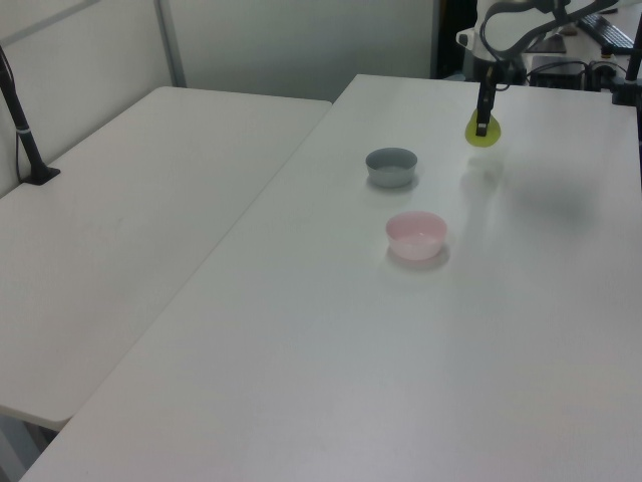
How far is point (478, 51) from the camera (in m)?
1.250
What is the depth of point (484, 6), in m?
1.191
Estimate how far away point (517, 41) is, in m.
1.086
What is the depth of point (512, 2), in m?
1.092
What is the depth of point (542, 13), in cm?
103.6
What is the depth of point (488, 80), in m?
1.280
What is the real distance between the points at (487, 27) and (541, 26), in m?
0.101
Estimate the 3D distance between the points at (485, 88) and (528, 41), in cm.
21.7
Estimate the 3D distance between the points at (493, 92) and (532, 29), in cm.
25.9
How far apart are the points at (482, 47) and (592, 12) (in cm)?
27.5
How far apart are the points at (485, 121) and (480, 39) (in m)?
0.172
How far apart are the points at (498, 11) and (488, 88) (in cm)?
22.2
